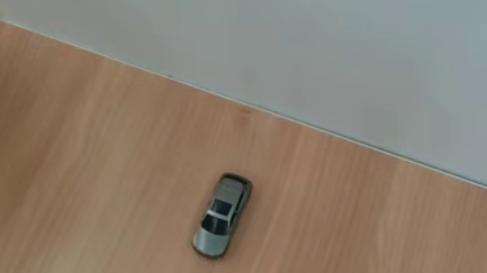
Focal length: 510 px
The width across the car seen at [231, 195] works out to 2.4 centimetres.
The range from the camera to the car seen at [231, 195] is 37.6 centimetres.
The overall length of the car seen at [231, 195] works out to 6.4 centimetres.
